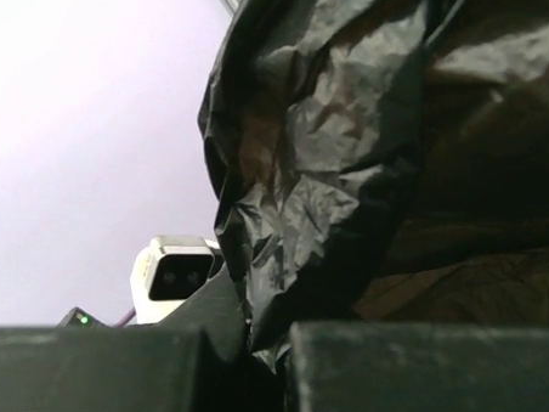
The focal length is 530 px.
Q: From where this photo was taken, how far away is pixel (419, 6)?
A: 6.8 cm
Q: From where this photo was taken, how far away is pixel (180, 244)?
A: 36.8 cm
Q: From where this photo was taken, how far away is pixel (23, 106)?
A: 75.4 cm
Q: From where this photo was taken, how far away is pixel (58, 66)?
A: 78.0 cm
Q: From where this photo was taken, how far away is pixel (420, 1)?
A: 6.8 cm
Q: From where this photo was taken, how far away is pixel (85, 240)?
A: 79.8 cm
